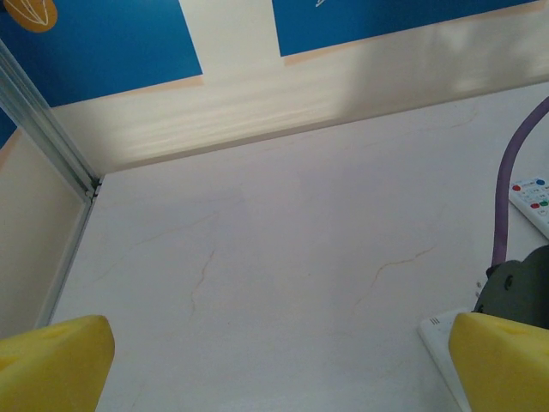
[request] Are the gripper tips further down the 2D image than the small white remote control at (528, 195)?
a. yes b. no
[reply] a.
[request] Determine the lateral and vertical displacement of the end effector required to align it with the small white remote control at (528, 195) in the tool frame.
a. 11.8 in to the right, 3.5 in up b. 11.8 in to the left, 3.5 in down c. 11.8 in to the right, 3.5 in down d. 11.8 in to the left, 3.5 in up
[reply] c.
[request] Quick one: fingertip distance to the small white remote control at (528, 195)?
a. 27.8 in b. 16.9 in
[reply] b.
